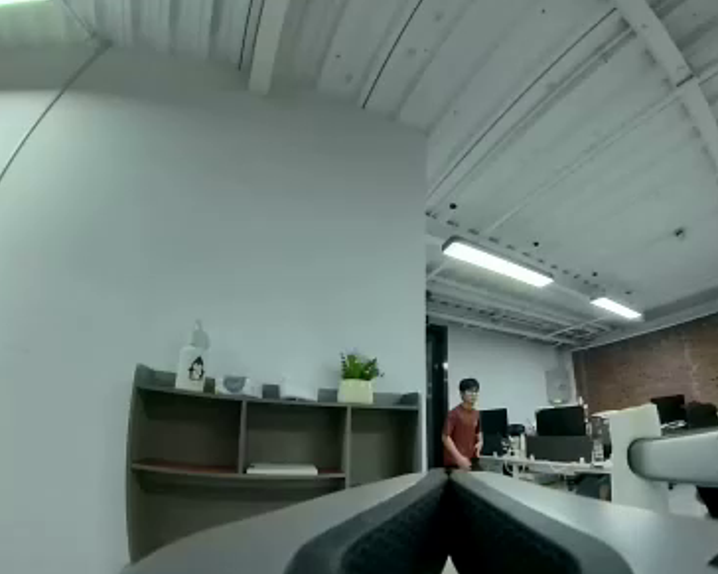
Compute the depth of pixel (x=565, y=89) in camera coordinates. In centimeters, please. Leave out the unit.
128.2

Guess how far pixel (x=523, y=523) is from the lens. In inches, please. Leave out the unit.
2.1

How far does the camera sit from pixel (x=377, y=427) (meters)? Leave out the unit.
0.994

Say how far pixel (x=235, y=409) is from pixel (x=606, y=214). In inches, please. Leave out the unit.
116.6

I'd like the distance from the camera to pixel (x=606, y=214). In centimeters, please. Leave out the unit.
202.5

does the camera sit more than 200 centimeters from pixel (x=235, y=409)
no

